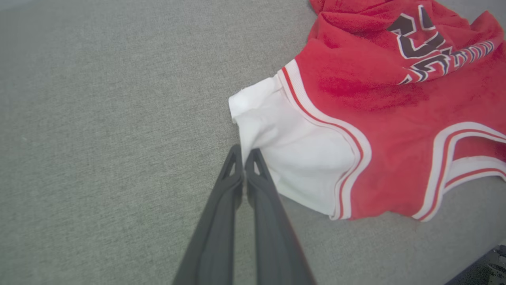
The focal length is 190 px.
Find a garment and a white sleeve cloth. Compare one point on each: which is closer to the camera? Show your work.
Garment: at (390, 80), depth: about 16.8 cm
White sleeve cloth: at (306, 151), depth: about 14.5 cm
Compare the depths: 14.5 < 16.8
Answer: white sleeve cloth
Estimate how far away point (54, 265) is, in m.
0.133
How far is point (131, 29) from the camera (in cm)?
22.2
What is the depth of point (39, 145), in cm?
16.2
